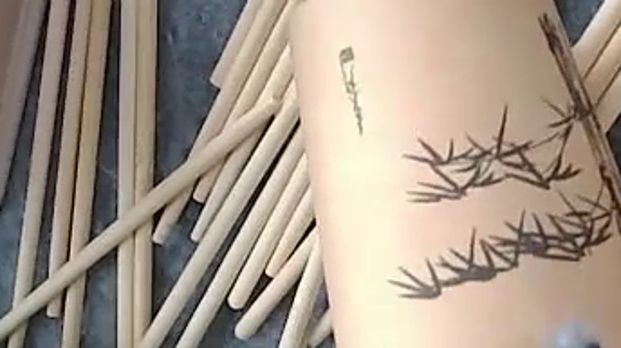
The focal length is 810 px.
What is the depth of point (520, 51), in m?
0.15
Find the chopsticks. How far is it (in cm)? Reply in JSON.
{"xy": [132, 87], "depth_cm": 23.9}
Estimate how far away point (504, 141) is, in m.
0.14
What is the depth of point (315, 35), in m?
0.16
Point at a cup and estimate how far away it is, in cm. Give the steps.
Pixel: (482, 175)
Edges: (318, 239), (611, 152)
Span in the image = √((611 − 318)² + (239 − 152)²) = 306 px
Actual span ≈ 5.8 cm
Distance = focal length × actual span / span in the image = 810 × 5.8 / 306 = 15.4 cm
